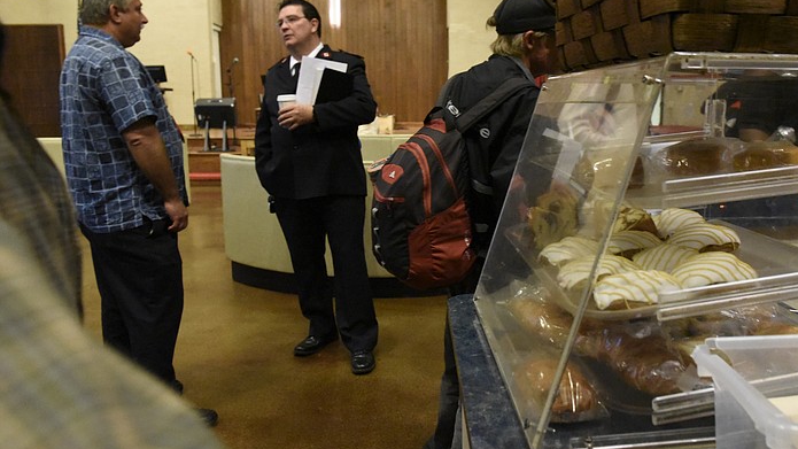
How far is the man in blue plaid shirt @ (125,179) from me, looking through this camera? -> Its depth is about 327.1 cm.
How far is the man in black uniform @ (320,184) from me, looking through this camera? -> Its depth is about 406.4 cm.
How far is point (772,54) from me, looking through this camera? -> Its depth is about 168.1 cm.
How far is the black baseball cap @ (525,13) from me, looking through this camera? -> Its depth is about 296.5 cm.
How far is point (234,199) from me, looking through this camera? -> Its depth is about 552.4 cm.
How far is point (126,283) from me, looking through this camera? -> Its depth is about 337.3 cm.
